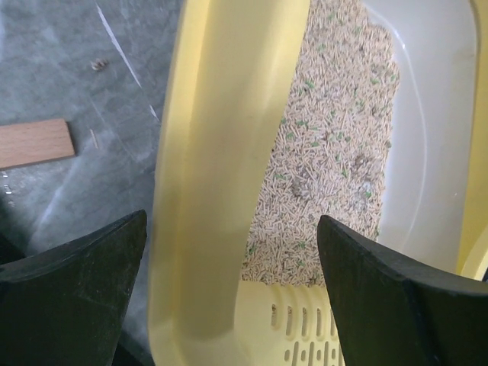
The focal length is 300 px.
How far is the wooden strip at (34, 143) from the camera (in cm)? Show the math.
Real size ≈ 2.5 cm
Edges: (31, 122), (38, 163)
Size in pixels = √((38 − 31)² + (163 − 122)²) = 42 px
Distance = focal length × real size ÷ size in pixels = 300 × 2.5 ÷ 42 = 17.9 cm
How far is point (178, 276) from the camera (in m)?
0.154
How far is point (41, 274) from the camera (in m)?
0.073
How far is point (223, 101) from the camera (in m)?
0.134
